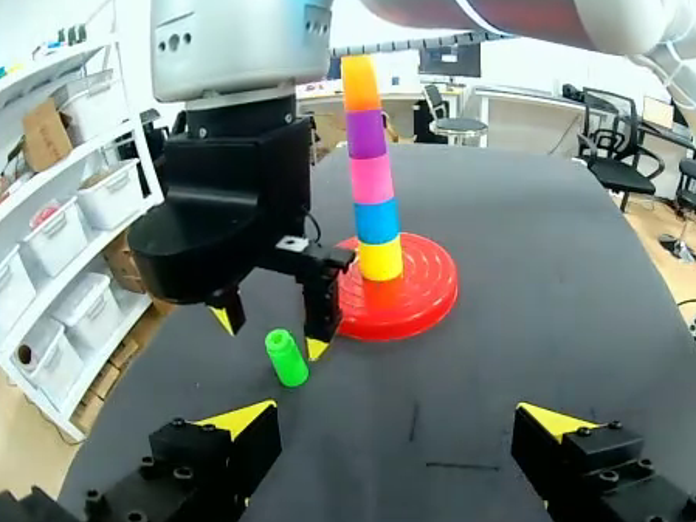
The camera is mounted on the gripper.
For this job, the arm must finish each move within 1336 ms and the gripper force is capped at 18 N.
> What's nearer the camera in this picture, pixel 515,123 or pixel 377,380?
pixel 377,380
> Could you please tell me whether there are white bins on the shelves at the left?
Yes, there are several white bins on the shelves at the left.
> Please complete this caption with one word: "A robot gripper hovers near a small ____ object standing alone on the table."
Green
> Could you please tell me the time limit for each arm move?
Each arm move must finish within 1336 ms.
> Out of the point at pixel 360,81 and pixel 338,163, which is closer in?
the point at pixel 360,81
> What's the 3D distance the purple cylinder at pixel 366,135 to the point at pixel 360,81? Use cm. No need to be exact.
approximately 5 centimeters
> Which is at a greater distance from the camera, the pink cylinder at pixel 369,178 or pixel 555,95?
pixel 555,95
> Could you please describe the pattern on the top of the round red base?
Raised concentric rings with small marks
